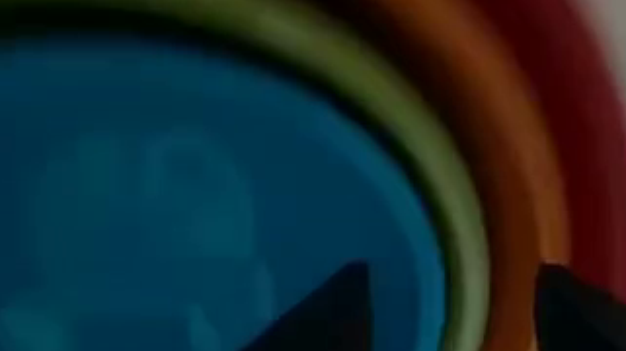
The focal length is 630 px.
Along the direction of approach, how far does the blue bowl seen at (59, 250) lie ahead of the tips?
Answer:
Around 4.7 centimetres.
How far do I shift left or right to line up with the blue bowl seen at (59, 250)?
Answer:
Left 9.6 centimetres.
